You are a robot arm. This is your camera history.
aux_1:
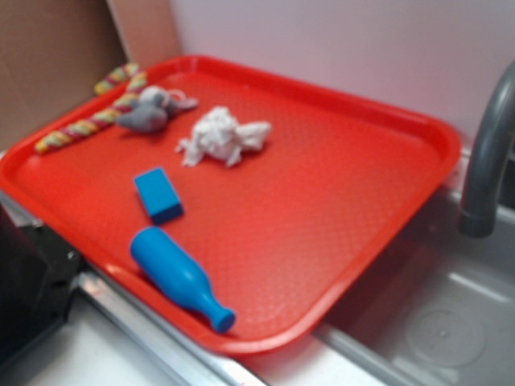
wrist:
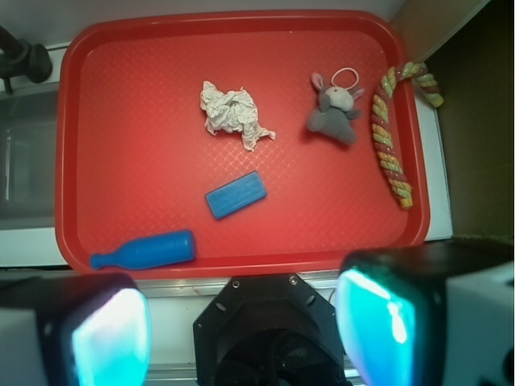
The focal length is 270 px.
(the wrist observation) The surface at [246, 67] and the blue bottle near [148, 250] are 22.8 cm apart.
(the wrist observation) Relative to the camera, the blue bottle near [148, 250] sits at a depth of 25.7 cm.
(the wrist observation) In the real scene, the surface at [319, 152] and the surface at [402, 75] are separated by 13.1 cm, point to point.
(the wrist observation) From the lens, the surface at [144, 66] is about 30.0 cm away.
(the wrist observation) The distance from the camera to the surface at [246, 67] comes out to 30.2 cm.
